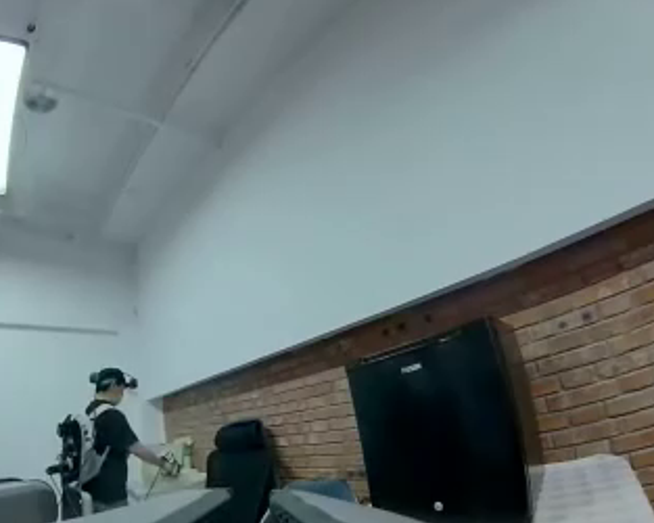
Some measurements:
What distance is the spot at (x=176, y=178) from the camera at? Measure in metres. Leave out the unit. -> 2.57
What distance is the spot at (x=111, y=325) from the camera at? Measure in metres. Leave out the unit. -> 2.56
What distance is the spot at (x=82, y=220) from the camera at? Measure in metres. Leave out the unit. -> 2.64
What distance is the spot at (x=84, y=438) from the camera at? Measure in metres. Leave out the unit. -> 1.18
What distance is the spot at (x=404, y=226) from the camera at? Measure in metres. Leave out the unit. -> 1.30
